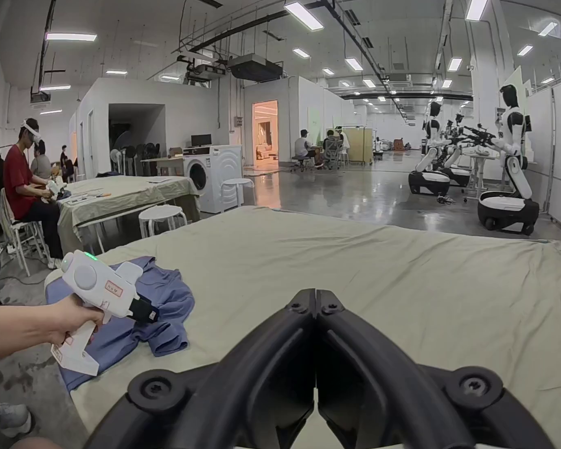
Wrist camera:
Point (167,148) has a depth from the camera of 659.5 centimeters.
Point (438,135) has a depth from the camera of 289.4 centimeters.
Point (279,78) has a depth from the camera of 688.8 centimeters.
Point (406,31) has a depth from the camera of 498.4 centimeters.
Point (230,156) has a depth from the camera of 292.2 centimeters.
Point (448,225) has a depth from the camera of 210.8 centimeters.
